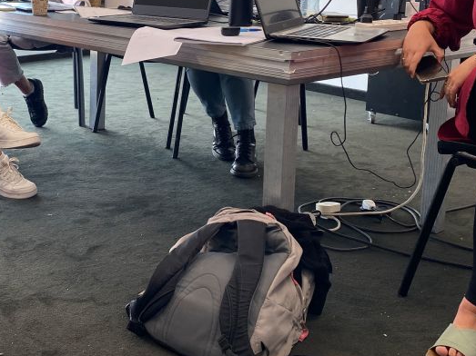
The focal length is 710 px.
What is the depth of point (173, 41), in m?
1.75
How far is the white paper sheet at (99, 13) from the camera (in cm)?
234.6
